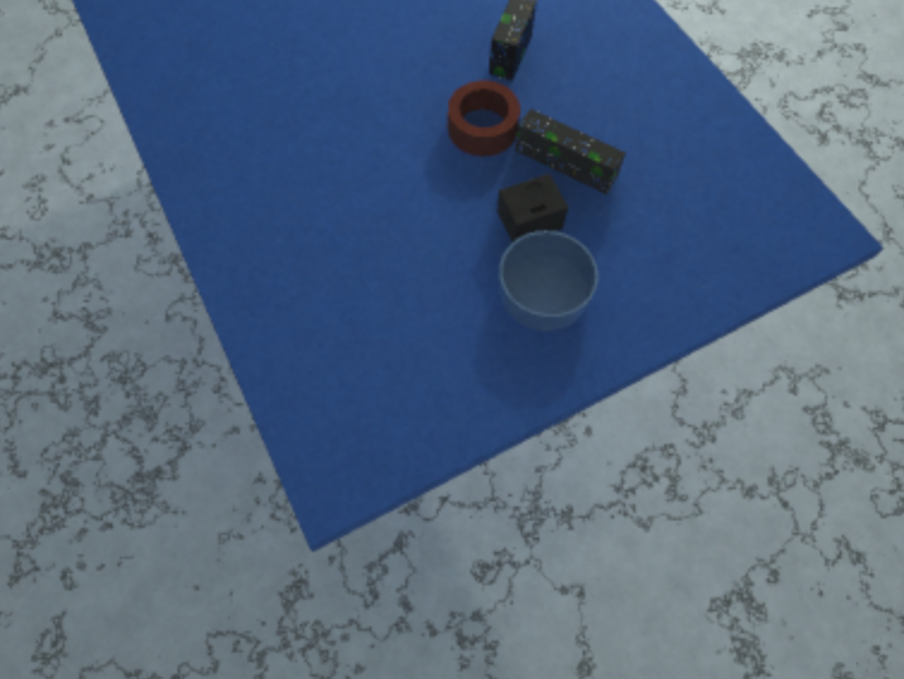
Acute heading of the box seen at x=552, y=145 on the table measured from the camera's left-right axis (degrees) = 31
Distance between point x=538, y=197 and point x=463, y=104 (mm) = 219
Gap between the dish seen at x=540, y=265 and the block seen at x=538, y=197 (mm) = 16
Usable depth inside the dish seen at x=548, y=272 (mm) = 48
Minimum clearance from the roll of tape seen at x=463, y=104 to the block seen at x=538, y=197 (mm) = 98
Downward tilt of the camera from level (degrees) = 66
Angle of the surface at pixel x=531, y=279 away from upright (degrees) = 90
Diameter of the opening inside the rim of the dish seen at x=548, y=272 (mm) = 125
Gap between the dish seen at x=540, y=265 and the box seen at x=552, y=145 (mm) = 125
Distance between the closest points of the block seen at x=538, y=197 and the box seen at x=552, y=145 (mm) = 49
